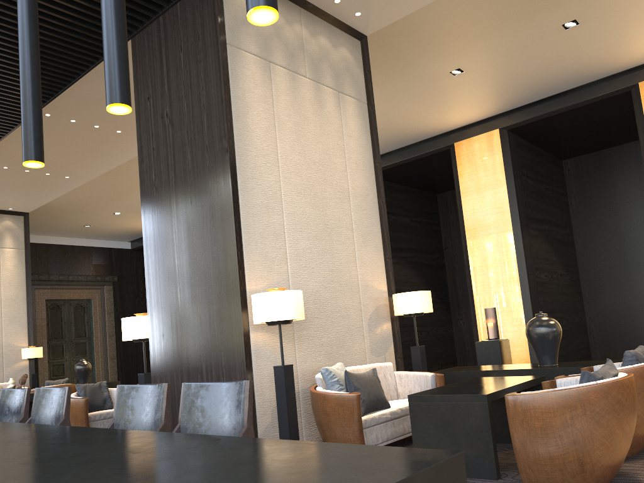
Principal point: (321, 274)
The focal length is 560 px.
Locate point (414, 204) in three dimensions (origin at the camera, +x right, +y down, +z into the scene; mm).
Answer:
(2077, -1587, 12551)

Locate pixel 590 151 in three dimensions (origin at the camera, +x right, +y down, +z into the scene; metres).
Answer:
(5.33, -2.45, 11.06)

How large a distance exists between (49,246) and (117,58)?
50.2ft

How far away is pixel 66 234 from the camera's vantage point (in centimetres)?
1514

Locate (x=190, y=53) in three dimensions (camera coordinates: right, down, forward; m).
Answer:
(-1.10, -1.84, 4.65)

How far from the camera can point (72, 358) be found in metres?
15.2

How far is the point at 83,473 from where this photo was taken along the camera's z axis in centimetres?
133

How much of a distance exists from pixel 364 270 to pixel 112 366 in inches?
492

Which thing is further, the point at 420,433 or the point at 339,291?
the point at 339,291

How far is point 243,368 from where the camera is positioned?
13.5 feet

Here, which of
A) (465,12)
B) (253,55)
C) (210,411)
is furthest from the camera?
(465,12)

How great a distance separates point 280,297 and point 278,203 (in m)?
1.09

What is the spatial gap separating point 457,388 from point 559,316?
6898mm

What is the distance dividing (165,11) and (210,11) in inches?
25.4

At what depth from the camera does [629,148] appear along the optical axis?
10.7m

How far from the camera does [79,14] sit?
484 cm

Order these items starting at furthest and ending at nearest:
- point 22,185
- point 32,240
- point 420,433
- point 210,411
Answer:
point 32,240, point 22,185, point 420,433, point 210,411

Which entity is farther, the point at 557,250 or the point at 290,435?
the point at 557,250

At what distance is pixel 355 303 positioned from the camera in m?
5.26

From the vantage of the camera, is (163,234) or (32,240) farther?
(32,240)

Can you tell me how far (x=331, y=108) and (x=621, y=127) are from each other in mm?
6841

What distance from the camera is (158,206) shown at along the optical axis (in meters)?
4.90

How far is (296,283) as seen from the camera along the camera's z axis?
15.4 feet
